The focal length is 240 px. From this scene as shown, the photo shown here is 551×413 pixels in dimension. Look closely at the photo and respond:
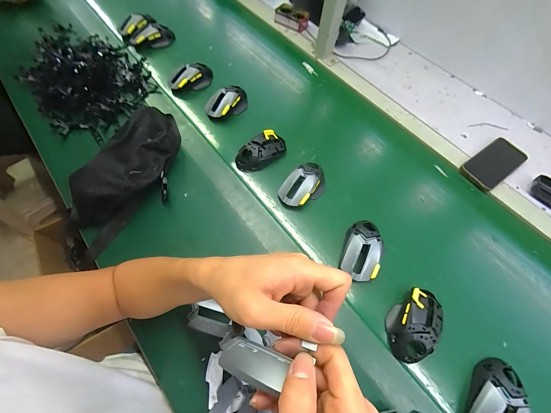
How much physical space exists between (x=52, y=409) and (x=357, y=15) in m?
1.044

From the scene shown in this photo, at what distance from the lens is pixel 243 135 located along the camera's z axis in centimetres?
59.0

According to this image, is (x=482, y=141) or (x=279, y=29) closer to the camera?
(x=482, y=141)

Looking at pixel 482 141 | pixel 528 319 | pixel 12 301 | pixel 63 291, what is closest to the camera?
pixel 12 301

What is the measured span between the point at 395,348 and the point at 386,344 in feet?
0.043

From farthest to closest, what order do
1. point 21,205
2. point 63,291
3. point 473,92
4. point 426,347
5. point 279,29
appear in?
point 21,205 > point 279,29 > point 473,92 > point 426,347 > point 63,291

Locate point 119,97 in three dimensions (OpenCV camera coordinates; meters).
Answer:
(-0.361, -0.251, 0.560)

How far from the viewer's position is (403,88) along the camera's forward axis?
2.119ft

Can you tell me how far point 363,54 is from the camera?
2.302ft

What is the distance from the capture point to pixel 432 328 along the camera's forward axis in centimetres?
37.8

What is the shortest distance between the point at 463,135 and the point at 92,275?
0.785 m

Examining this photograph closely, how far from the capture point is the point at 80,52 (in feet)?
1.840

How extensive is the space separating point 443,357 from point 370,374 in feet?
0.426

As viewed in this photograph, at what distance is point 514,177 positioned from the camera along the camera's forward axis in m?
0.530

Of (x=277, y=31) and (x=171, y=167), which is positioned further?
(x=277, y=31)

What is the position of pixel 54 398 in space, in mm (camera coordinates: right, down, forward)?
(-187, 163, 206)

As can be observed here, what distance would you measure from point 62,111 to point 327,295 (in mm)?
708

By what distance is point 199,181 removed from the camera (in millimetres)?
500

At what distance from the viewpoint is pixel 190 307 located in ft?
1.283

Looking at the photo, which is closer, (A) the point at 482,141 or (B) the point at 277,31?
(A) the point at 482,141

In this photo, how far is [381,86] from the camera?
0.650m

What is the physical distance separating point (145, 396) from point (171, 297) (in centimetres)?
15.9

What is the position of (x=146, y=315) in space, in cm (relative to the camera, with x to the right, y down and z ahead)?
(-17.5, 14.9, 33.1)
